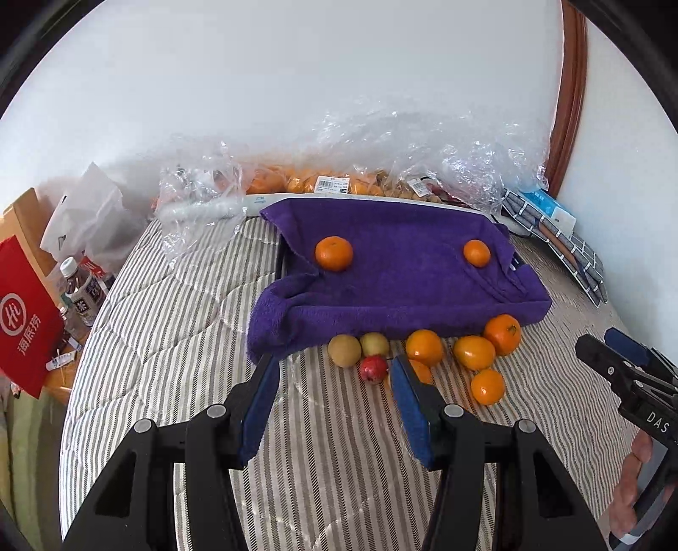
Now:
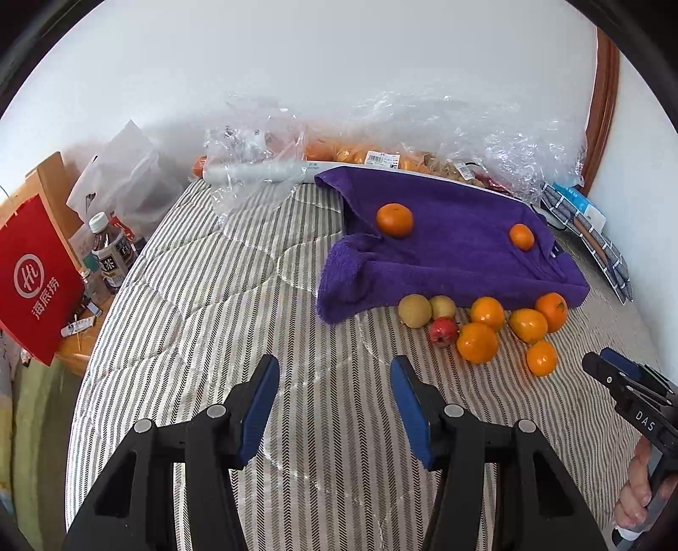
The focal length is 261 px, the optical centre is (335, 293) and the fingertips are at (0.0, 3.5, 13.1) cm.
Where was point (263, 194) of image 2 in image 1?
[213, 233]
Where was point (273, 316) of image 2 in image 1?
[214, 361]
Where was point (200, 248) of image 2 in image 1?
[155, 292]
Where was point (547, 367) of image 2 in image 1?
[492, 396]
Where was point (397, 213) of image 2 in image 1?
[335, 247]
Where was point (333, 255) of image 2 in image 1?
[259, 304]
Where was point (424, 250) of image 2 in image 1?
[365, 281]
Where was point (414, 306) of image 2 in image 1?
[342, 346]
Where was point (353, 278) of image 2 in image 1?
[278, 326]
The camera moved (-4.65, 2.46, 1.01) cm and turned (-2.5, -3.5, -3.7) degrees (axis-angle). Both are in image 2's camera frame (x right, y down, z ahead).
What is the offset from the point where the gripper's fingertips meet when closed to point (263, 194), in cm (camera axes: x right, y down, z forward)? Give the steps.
Match in image 1: (213, 233)
Lens distortion: too large to triangulate
Depth ~ 29.7 cm
Right of the camera ~ -8.9 cm
Down from the camera ~ -12.3 cm
From the fingertips = (right, down, depth) - fingertips = (-8.9, -12.3, 29.7) - (0.0, 3.5, 13.1) = (-8.9, -15.8, 16.6) cm
Between the fingers? no
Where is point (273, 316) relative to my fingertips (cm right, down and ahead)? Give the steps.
Match in image 1: (214, 361)
Lens distortion: too large to triangulate
Depth ~ 20.4 cm
Right of the camera = (x - centre x) * depth / focal length = (273 - 335) * 20.4 / 261 = -4.8 cm
Down from the camera = (y - centre y) * depth / focal length = (316 - 293) * 20.4 / 261 = 1.8 cm
From the fingertips = (right, down, depth) - fingertips = (-4.8, 1.8, 20.4) - (0.0, 3.5, 13.1) = (-4.8, -1.7, 7.3) cm
Between the fingers? no
